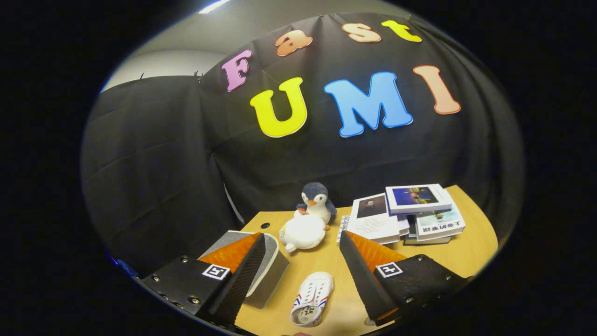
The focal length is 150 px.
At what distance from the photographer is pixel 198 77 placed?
0.91 metres

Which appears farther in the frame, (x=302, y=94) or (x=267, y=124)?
(x=267, y=124)

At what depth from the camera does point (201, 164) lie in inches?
39.68

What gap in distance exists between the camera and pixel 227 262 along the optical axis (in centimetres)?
8.1

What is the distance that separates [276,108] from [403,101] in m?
0.62

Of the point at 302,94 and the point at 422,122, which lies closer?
the point at 422,122

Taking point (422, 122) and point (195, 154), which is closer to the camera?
point (422, 122)

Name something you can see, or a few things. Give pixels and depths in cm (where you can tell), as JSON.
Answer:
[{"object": "white plush toy", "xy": [303, 232], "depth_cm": 48.6}, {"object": "small white shoe", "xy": [312, 298]}, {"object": "grey penguin plush", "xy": [317, 200], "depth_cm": 55.5}, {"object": "wooden table", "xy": [467, 252]}, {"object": "grey storage box", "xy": [268, 271], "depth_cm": 33.5}]

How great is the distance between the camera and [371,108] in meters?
0.55

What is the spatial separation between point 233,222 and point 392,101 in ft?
4.59

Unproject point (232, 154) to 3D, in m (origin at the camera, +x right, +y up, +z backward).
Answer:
(-0.499, 0.157, -0.994)

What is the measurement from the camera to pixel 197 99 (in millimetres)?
974

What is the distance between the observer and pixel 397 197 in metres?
0.45

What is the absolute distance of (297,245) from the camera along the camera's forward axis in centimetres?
47.3

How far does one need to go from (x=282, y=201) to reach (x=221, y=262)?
0.87 m

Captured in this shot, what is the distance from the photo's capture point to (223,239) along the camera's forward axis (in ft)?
1.43

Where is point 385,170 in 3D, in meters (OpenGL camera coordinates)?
(0.375, 0.018, -0.628)

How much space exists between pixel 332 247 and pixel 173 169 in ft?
3.67
